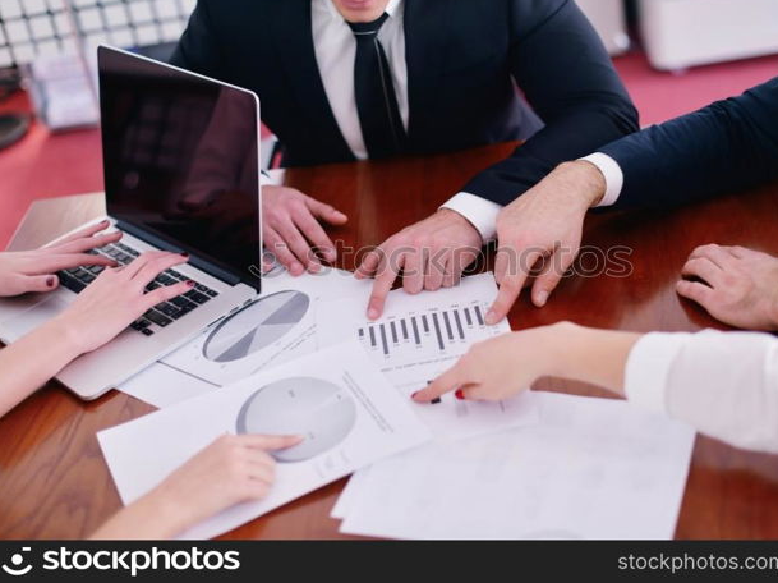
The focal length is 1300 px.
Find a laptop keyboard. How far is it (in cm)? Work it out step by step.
Position in the image: (164, 279)
Opposite edges: (61, 270), (197, 307)
Size in the image = sqrt((197 - 61)^2 + (307 - 270)^2) = 141 px
Actual size ≈ 17.1 cm
Distance = focal length * actual size / size in the image = 1300 * 17.1 / 141 = 157.7 cm
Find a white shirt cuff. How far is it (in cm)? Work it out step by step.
Position in the image: (652, 370)
Opposite edges: (640, 405), (662, 333)
Size in the image = sqrt((662 - 640)^2 + (405 - 333)^2) = 75 px
Actual size ≈ 7.5 cm
Distance = focal length * actual size / size in the image = 1300 * 7.5 / 75 = 130.0 cm
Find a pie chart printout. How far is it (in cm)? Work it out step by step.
Position in the image: (299, 416)
Opposite edges: (238, 414), (355, 417)
Size in the image = sqrt((355 - 238)^2 + (417 - 414)^2) = 117 px
Actual size ≈ 12.5 cm
Distance = focal length * actual size / size in the image = 1300 * 12.5 / 117 = 138.9 cm
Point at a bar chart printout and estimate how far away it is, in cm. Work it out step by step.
Position in the image: (427, 331)
Opposite edges: (359, 339), (496, 329)
Size in the image = sqrt((496 - 359)^2 + (339 - 329)^2) = 137 px
Actual size ≈ 15.8 cm
Distance = focal length * actual size / size in the image = 1300 * 15.8 / 137 = 149.9 cm
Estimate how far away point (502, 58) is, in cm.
191.9
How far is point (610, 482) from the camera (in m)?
1.269
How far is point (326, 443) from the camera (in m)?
1.346
